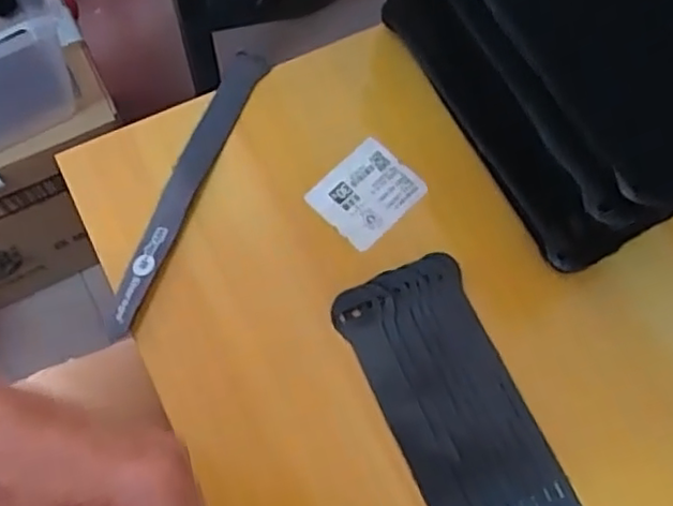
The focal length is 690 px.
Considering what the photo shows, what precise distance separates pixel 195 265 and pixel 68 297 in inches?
23.39

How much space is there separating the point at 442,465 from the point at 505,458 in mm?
33

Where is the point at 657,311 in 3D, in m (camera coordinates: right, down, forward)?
(0.194, 0.035, 0.415)

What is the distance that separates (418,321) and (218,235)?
124 millimetres

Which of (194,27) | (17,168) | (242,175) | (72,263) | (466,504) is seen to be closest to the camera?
(466,504)

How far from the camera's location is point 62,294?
2.978 ft

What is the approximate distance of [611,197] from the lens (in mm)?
318

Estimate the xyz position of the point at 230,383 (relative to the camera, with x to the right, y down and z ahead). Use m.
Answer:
(-0.057, 0.070, 0.371)

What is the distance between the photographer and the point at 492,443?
0.357 metres

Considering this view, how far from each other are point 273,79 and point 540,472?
0.273 metres

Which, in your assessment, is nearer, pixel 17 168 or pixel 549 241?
pixel 549 241

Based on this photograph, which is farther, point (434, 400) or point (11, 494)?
point (434, 400)

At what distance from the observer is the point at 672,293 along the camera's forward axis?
0.419m

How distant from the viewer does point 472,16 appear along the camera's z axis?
0.355m

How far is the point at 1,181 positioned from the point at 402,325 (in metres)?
0.463

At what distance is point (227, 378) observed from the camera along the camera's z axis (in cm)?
37.1

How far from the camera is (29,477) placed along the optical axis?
225mm

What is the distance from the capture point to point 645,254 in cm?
41.9

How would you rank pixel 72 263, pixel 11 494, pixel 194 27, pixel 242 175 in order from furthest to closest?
pixel 194 27
pixel 72 263
pixel 242 175
pixel 11 494

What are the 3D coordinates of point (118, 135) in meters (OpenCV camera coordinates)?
(-0.130, -0.070, 0.411)

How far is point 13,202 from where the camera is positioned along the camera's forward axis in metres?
0.700

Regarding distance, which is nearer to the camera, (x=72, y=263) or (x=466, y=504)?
(x=466, y=504)

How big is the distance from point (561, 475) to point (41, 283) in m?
0.721
